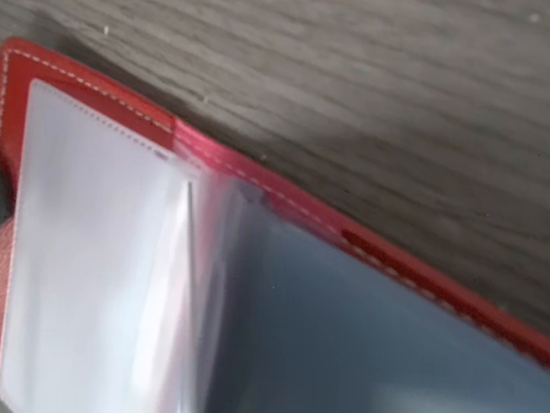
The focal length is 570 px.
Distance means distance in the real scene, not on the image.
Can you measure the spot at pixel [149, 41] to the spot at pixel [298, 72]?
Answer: 1.5 inches
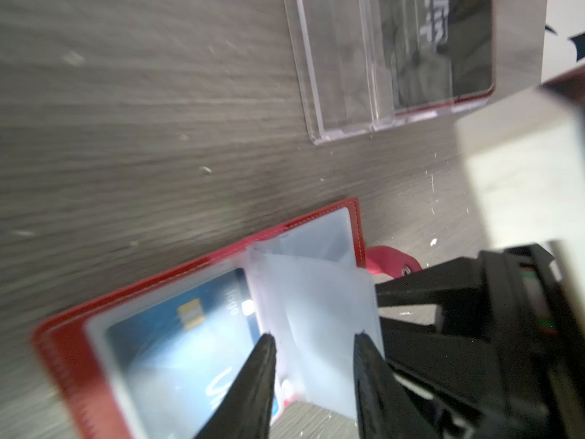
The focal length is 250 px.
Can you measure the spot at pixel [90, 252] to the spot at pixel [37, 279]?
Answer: 0.6 inches
